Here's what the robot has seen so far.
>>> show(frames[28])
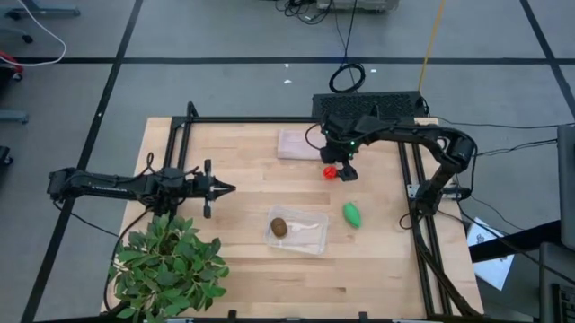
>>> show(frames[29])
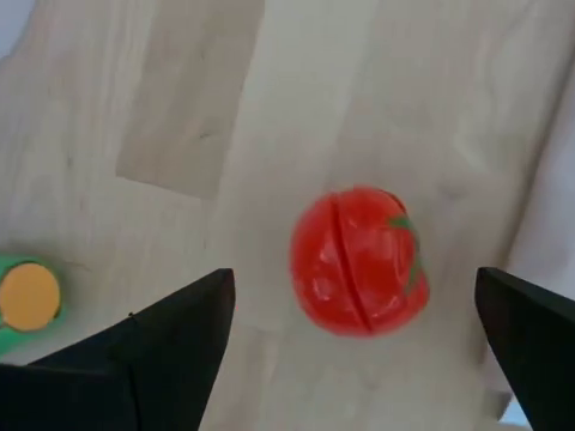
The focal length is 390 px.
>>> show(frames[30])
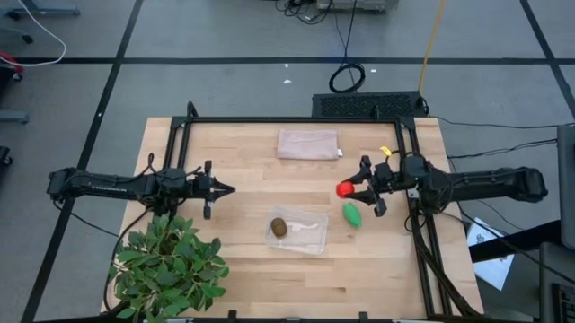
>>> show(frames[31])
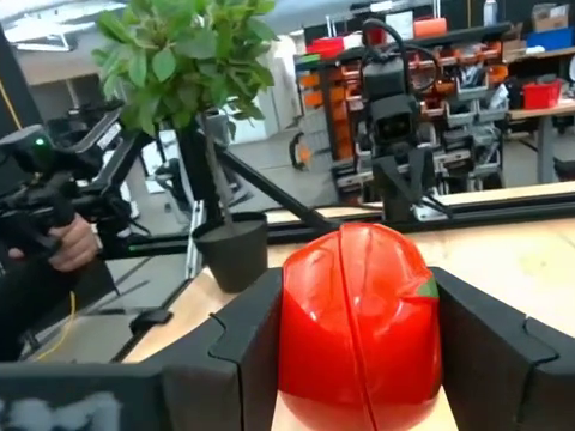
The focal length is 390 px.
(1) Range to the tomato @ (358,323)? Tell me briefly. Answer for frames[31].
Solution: Around 8.0 cm.
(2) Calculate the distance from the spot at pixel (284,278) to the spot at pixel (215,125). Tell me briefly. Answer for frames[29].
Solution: Roughly 7.5 cm.
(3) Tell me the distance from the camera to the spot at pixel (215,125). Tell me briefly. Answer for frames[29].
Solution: About 17.6 cm from the camera.
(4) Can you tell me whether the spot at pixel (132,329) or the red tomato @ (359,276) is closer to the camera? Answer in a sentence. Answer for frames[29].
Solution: That's the spot at pixel (132,329).
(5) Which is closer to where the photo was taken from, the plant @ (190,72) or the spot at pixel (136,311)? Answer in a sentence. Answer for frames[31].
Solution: The nearer one is the plant @ (190,72).
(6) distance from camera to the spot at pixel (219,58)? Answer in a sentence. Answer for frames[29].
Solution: The depth is 17.4 cm.
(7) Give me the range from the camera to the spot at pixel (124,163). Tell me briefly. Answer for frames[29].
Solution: Estimated at 18.2 cm.
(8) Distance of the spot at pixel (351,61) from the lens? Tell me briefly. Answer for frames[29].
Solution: Maybe 16.6 cm.
